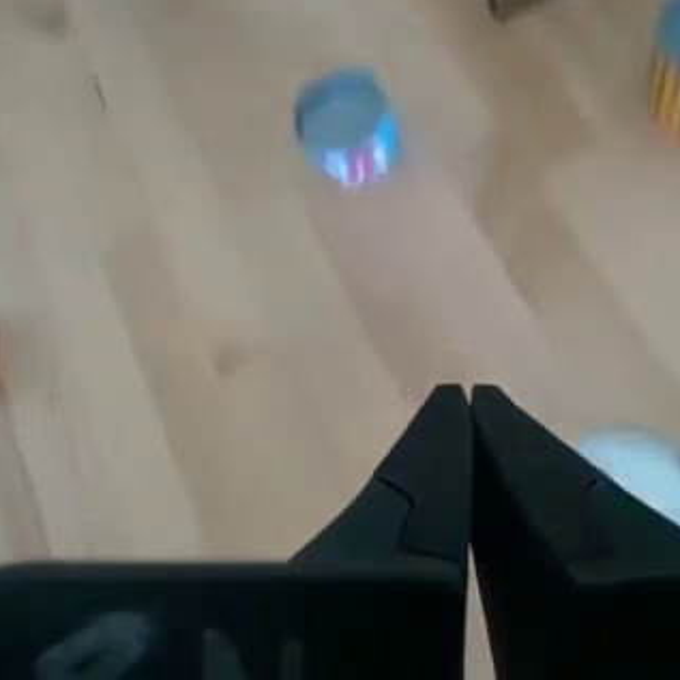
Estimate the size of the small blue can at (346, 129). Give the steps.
Physical size ≈ 7.5 cm
Opposite edges: (324, 78), (370, 182)
Apparent size = √((370 - 324)² + (182 - 78)²) = 114 px
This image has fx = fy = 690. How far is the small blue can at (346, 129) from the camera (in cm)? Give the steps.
Depth = focal length · physical size / apparent size = 690 · 7.5 / 114 = 45.4 cm
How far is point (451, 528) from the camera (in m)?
0.06
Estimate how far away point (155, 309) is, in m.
0.46
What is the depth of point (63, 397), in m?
0.46
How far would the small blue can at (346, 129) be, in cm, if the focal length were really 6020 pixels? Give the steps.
Depth = focal length · physical size / apparent size = 6020 · 7.5 / 114 = 396.1 cm
